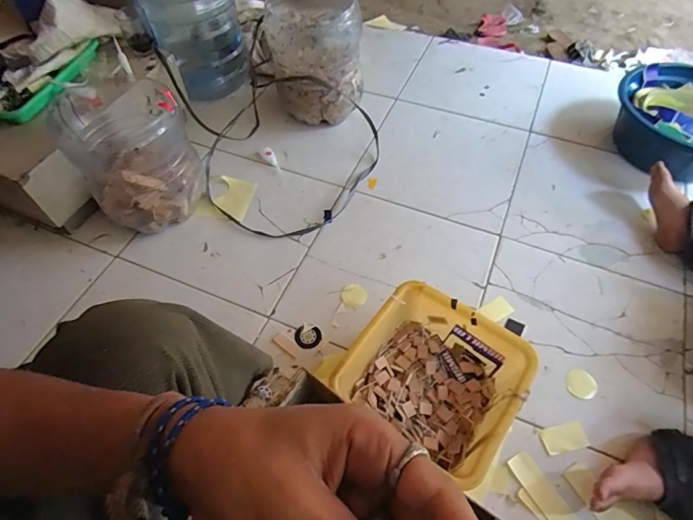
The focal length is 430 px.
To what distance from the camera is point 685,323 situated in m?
0.877

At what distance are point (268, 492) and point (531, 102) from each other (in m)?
1.324

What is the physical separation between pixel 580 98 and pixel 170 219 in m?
1.190

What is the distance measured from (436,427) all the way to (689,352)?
1.772ft

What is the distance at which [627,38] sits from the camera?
154.7 centimetres

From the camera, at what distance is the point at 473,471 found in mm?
626

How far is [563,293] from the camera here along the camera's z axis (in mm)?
912

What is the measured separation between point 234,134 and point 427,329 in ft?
2.513

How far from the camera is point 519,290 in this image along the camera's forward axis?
0.920 m

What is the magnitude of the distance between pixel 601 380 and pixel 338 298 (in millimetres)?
532

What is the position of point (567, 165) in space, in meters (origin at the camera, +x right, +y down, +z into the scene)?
(0.568, -0.244, 1.108)

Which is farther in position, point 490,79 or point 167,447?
point 490,79

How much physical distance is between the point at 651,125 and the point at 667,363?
563 millimetres

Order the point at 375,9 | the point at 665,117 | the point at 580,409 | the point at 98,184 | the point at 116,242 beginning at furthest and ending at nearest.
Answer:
1. the point at 375,9
2. the point at 665,117
3. the point at 116,242
4. the point at 98,184
5. the point at 580,409

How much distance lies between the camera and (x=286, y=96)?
3.811 ft

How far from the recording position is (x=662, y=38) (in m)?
1.536

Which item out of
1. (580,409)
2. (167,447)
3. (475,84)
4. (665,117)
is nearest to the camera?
(167,447)

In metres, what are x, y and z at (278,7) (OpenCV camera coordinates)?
(-0.169, -0.630, 1.073)

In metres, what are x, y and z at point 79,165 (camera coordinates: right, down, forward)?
(-0.522, -0.185, 0.842)

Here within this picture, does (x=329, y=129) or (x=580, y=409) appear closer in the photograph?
(x=580, y=409)

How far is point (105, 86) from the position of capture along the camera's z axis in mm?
946

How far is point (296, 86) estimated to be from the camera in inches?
44.06

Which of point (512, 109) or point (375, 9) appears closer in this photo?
point (512, 109)
